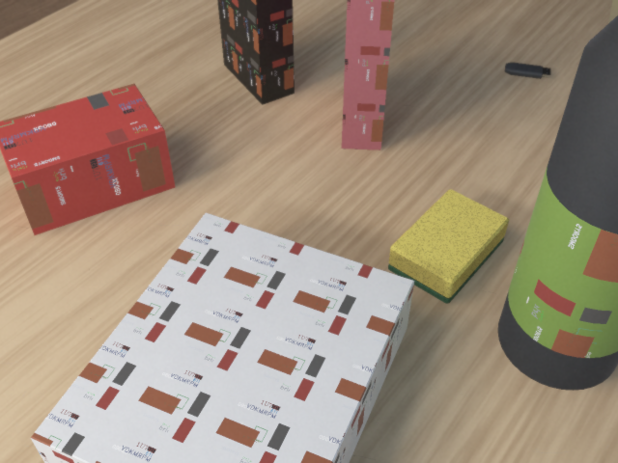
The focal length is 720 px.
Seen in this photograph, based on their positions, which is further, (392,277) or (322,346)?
(392,277)

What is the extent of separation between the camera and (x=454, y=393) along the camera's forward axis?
50.0 centimetres

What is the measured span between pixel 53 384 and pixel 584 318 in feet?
1.173

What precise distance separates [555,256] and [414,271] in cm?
14.4

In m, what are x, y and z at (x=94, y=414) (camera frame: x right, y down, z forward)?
(-0.126, 0.107, 0.427)

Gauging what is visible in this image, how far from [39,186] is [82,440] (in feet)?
0.780

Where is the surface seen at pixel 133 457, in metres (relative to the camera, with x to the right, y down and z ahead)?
(-0.098, 0.127, 0.408)

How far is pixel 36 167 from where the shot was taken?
22.26 inches

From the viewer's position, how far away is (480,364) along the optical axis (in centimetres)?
51.6

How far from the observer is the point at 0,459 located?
46.8cm

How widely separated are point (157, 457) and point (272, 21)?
1.377 ft

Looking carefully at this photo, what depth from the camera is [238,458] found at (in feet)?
1.335

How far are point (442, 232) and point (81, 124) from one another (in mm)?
309

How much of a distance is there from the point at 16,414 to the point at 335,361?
221mm

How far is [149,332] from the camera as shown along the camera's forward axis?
46.7 centimetres

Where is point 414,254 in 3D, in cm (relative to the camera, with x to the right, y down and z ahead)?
(8.1, 1.7, 55.3)

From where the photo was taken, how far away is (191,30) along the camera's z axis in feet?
2.723

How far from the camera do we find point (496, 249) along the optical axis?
594 mm

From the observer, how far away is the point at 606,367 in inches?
19.19
